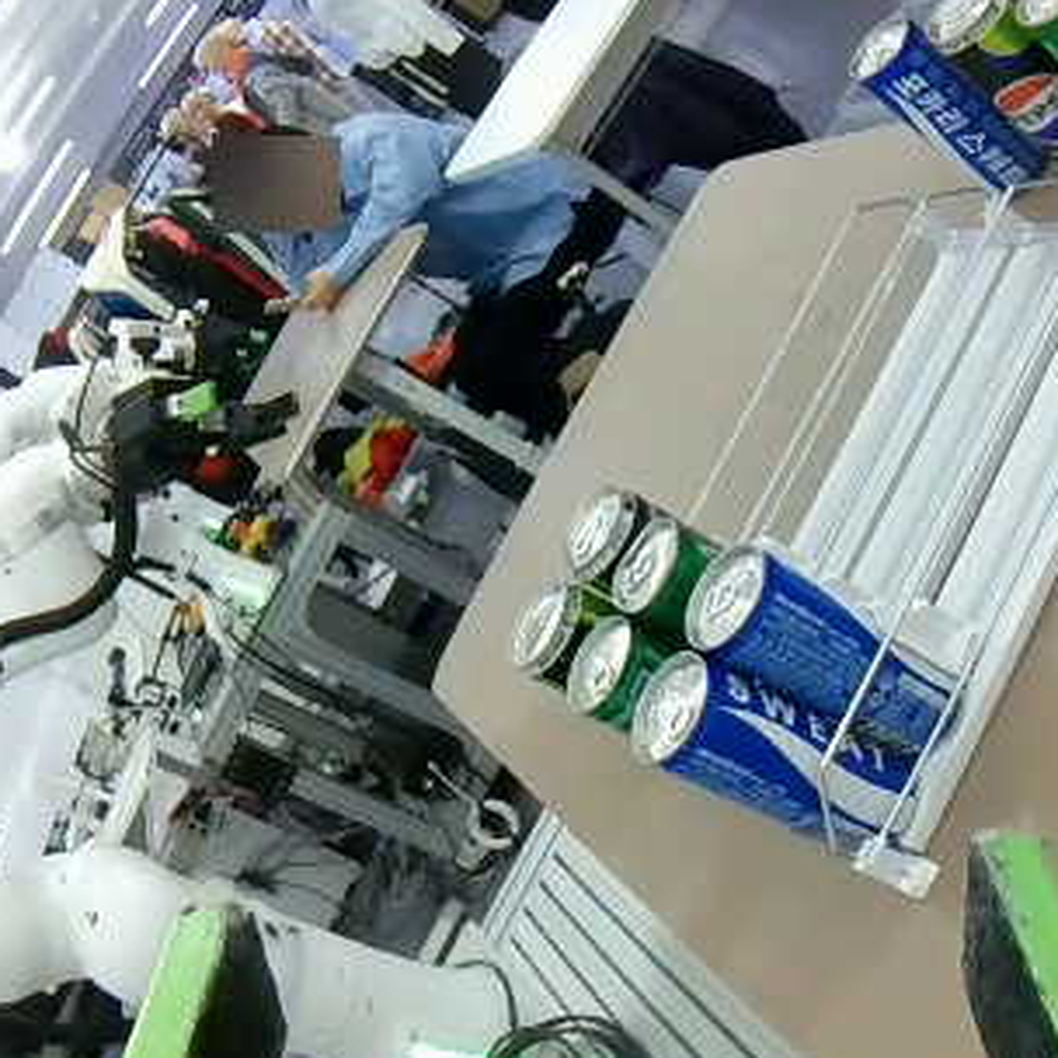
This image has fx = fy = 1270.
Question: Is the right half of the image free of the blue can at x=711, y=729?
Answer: no

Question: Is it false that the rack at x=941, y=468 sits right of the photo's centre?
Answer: no

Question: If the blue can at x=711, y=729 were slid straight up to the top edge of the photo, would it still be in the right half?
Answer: yes

